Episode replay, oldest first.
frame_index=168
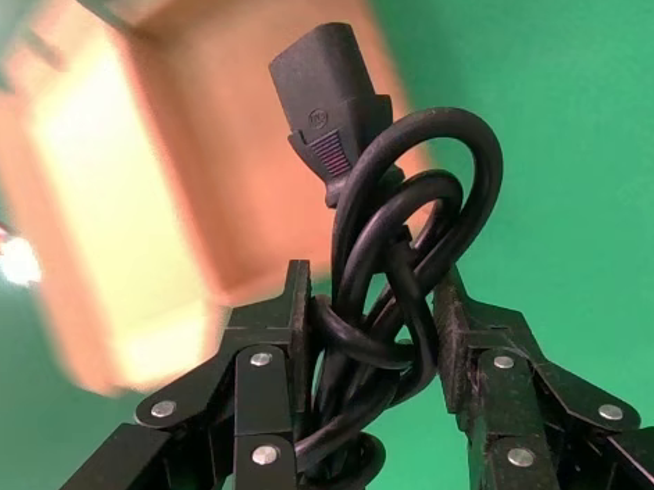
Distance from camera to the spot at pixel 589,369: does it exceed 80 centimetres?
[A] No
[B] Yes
[A] No
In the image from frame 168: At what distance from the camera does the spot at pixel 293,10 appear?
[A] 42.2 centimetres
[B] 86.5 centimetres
[A] 42.2 centimetres
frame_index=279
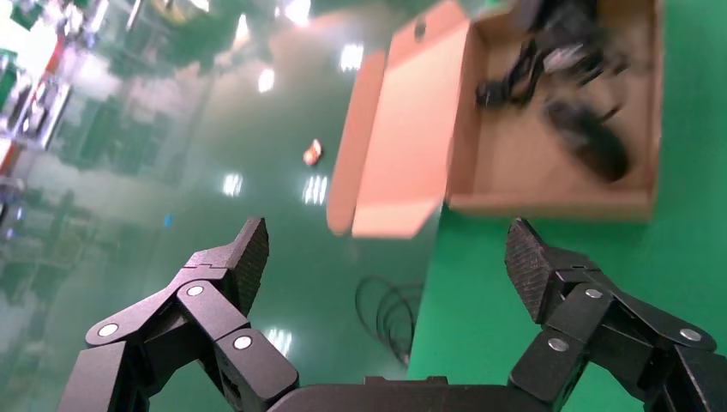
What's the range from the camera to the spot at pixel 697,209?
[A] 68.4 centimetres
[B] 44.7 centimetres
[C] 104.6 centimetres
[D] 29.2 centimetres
[D] 29.2 centimetres
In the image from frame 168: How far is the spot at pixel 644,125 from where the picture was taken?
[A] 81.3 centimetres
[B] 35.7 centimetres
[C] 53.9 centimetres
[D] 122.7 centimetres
[B] 35.7 centimetres
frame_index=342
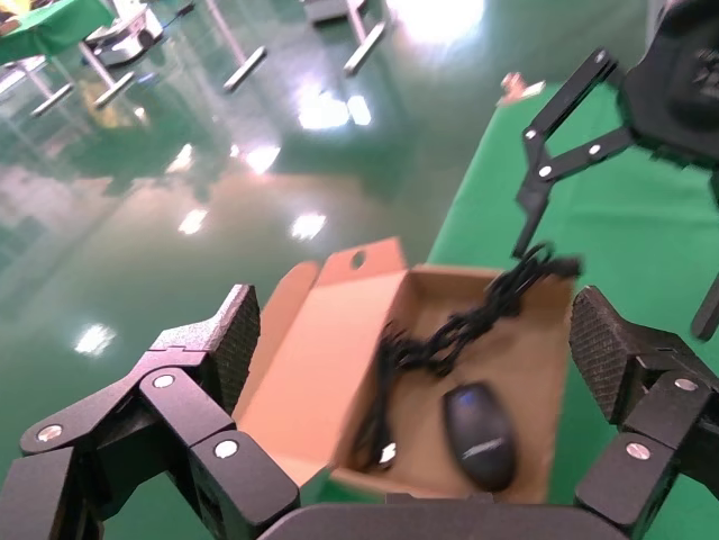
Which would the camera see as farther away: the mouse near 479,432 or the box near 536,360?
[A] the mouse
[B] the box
[B] the box
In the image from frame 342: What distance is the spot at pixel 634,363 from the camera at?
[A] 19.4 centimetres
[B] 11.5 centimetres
[B] 11.5 centimetres
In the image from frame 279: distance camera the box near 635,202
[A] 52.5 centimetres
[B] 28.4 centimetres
[B] 28.4 centimetres
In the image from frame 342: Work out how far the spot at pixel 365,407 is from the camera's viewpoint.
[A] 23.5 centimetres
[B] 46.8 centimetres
[B] 46.8 centimetres
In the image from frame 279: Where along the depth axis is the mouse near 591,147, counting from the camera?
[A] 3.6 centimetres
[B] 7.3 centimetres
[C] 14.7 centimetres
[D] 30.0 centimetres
[D] 30.0 centimetres
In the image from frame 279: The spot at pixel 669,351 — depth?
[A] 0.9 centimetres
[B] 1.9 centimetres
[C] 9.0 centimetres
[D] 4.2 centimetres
[C] 9.0 centimetres
